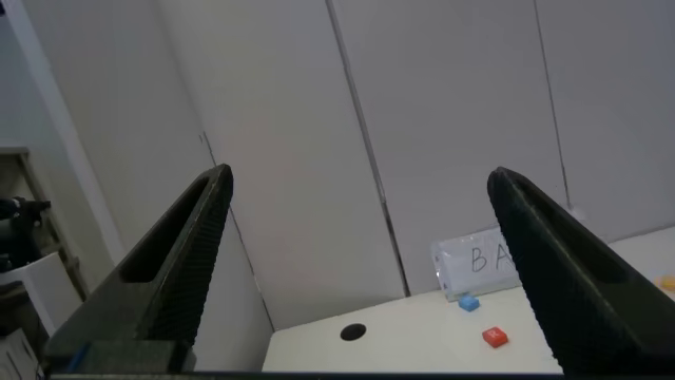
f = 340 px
[request] Determine whether point [303, 221] is positioned at a distance of less than 35 cm from the camera. Reply YES or NO.
[reply] NO
[request] I want to know how far point [323, 122] is from the camera.
[reply] around 76.1 cm
[request] What's the range from the camera to point [621, 198]?
[reply] around 77.7 cm
[request] What depth would a depth sensor at the camera report for point [147, 102]?
[reply] around 63.0 cm
[request] Tell me how far into the scene point [83, 134] sits, measured from the camera.
[reply] around 49.1 cm
[request] What's the as-the-crow-flies distance from point [83, 134] to point [323, 122]?
[reply] around 44.1 cm
[request] Can you tell how far point [312, 231] is from the camera?
[reply] around 81.8 cm
